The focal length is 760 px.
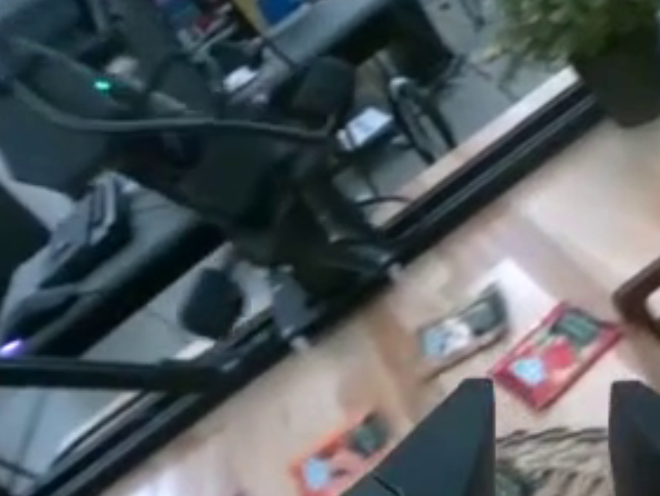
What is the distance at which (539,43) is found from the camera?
577 millimetres

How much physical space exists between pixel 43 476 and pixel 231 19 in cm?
81.1

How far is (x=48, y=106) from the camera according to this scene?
1.348 ft

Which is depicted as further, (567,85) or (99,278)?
(99,278)

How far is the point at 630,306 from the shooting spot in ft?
1.215

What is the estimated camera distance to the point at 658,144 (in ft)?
1.938

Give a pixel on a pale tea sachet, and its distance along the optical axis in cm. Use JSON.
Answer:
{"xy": [466, 327], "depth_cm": 55.9}

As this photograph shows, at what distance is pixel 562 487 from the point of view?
14.74 inches

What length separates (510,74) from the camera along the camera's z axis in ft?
2.046

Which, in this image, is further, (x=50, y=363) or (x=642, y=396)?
(x=50, y=363)

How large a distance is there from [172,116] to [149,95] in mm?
20

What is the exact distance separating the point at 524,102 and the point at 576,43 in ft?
0.771

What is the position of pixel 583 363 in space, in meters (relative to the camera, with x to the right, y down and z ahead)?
(0.152, 0.069, 0.441)

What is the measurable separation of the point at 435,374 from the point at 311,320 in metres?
0.183

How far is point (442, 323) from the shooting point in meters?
0.584

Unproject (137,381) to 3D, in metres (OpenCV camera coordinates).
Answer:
(-0.163, 0.117, 0.708)

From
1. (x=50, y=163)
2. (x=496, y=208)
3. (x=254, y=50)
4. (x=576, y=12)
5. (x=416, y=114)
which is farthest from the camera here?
(x=416, y=114)

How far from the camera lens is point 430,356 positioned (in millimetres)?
558
